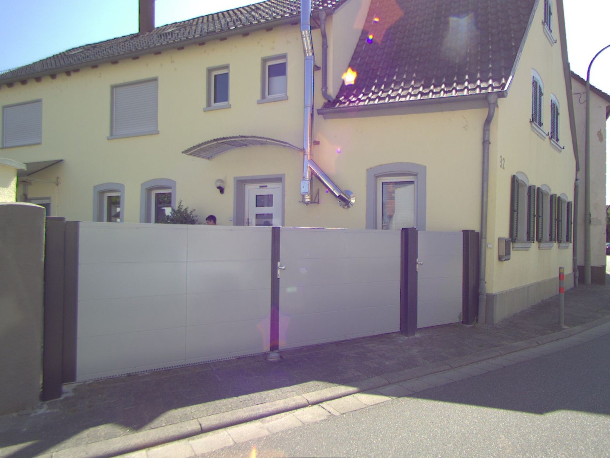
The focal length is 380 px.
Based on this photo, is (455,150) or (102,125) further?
(102,125)

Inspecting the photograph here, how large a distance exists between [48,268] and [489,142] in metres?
6.65

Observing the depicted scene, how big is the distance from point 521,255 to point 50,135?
1281 centimetres

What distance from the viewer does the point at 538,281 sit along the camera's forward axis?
30.0 ft

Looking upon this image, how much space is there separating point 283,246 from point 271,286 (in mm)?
494

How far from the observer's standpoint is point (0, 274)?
127 inches

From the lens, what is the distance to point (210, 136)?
790 centimetres

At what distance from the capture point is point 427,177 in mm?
7022

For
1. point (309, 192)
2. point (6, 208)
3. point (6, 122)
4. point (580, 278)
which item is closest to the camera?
point (6, 208)

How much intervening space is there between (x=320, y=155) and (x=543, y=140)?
236 inches

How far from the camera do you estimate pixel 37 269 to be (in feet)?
11.4

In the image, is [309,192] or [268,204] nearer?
[309,192]

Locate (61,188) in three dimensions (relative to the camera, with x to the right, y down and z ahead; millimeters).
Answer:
(-6894, -1103, 10838)

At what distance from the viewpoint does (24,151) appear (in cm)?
1147

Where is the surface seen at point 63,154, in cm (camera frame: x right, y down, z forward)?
(-684, -201, 1081)

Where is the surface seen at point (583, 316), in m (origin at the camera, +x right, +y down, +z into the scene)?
(5.28, 1.58, 6.97)

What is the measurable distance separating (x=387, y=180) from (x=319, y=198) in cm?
145

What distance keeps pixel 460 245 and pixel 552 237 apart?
5.64 metres

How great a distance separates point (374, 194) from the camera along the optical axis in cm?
759

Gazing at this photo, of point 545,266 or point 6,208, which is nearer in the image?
point 6,208

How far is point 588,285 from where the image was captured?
10.9 metres

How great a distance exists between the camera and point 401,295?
576 cm

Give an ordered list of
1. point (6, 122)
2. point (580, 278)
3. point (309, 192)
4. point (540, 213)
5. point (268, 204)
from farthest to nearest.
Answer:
point (580, 278)
point (6, 122)
point (540, 213)
point (268, 204)
point (309, 192)
